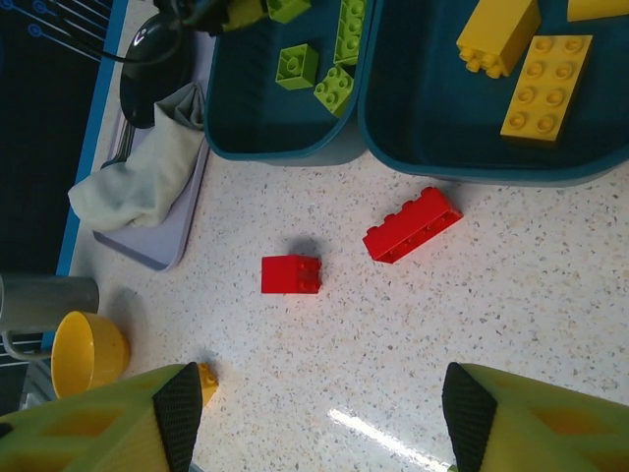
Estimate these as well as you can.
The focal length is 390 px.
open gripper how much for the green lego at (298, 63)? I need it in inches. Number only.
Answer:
1.5
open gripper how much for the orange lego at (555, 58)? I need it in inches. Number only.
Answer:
1.3
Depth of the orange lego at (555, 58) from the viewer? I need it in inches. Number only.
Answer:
9.0
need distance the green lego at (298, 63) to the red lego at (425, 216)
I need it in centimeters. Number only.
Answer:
19.3
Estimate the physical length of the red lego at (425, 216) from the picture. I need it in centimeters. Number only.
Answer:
6.3
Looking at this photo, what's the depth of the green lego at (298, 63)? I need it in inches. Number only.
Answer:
13.7
